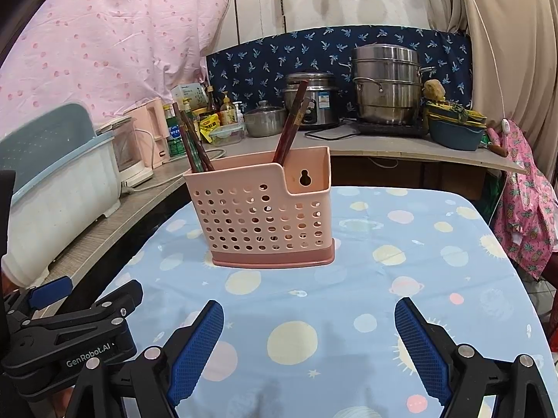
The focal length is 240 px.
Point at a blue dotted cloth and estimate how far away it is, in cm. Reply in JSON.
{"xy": [309, 388], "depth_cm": 18.9}
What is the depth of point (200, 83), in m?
1.053
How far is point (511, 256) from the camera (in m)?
0.727
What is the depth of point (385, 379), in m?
0.186
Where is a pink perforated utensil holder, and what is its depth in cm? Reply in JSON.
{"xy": [264, 214], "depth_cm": 28.5}
